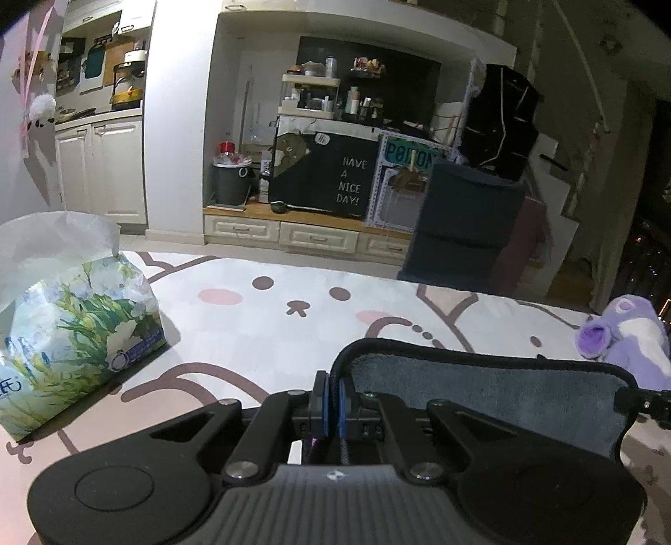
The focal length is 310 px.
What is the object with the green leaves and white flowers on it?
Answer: It is a pack of tissues.
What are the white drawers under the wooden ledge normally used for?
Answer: Storing household items
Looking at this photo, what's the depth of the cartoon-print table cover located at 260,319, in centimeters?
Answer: 30.1
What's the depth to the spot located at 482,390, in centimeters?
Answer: 18.1
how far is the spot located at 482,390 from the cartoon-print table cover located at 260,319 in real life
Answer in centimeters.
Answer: 21.0
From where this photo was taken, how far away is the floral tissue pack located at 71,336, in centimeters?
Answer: 15.7
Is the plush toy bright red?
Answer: No, the plush toy is purple.
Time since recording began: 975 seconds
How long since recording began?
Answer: It has been 975 seconds since recording began.
